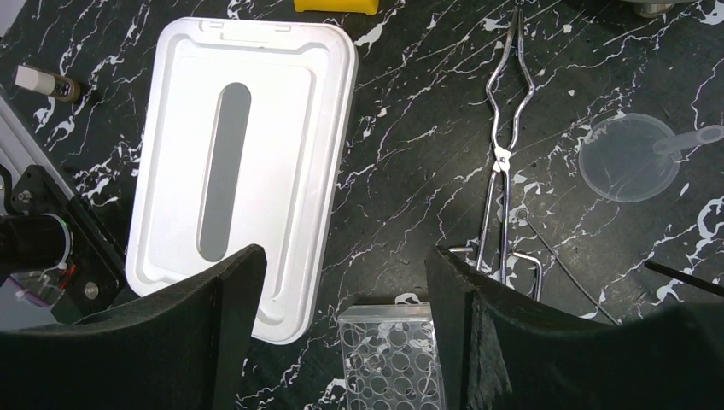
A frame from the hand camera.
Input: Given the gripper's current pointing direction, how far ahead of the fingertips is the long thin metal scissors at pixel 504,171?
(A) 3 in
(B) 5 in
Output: B
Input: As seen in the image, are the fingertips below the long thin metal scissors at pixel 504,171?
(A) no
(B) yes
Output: B
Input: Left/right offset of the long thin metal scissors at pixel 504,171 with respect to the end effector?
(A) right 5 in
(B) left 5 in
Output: A
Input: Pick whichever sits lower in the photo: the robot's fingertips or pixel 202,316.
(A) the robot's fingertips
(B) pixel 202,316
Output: B
